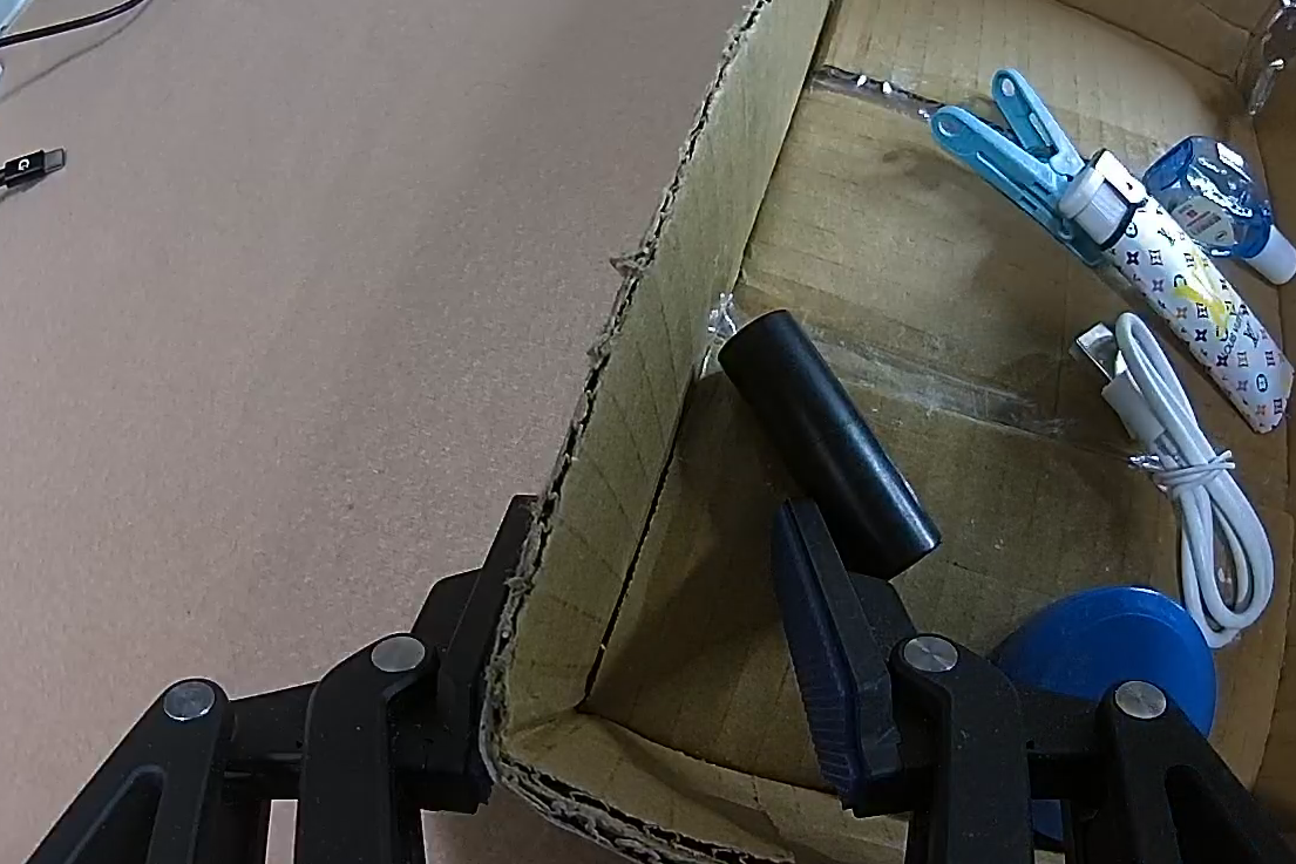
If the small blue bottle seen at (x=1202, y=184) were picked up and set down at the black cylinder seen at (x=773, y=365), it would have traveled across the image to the left.
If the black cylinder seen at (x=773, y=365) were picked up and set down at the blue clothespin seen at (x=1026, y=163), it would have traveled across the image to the right.
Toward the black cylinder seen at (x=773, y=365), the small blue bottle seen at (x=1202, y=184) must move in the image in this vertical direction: down.
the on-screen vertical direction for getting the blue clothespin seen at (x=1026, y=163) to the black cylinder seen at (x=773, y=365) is down
